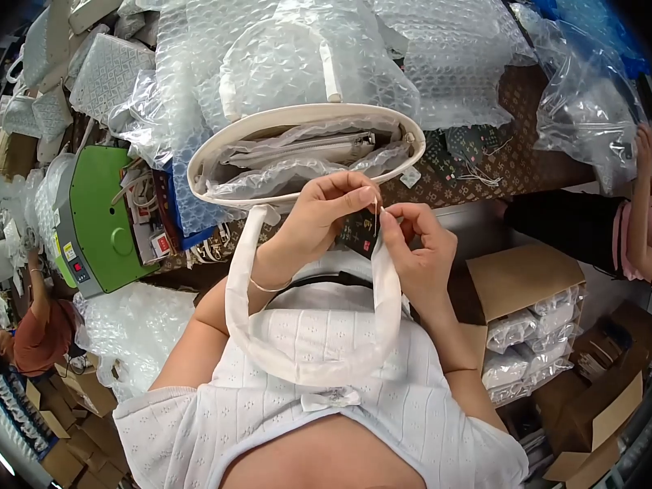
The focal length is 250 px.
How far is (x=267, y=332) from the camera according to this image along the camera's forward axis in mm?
235

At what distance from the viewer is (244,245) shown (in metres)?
0.276

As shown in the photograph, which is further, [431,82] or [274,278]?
[431,82]

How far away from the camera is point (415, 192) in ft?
1.866

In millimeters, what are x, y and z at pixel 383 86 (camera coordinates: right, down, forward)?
(103, -281, 374)

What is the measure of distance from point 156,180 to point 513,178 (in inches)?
37.71

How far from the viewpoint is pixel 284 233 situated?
0.254m

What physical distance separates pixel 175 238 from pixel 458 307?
0.994 meters

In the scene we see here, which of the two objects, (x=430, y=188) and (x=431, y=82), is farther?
(x=430, y=188)

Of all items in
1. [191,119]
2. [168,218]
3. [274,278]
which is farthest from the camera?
[168,218]

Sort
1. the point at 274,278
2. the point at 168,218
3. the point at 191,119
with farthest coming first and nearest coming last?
1. the point at 168,218
2. the point at 191,119
3. the point at 274,278

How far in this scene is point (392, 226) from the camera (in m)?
0.231

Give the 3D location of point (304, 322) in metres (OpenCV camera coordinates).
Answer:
(-0.022, 0.081, 0.252)

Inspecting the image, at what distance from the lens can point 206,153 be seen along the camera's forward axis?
32.0 centimetres

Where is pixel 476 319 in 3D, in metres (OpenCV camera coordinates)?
(0.582, 0.282, 0.808)

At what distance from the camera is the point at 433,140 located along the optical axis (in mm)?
534

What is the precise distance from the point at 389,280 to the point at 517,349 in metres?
1.279

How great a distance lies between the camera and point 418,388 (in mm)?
183

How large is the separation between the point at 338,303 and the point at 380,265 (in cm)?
10.8

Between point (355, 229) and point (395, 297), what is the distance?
0.414ft

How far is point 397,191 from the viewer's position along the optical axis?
0.571 meters

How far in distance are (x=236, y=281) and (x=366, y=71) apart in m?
0.395

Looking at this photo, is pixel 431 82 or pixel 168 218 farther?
pixel 168 218
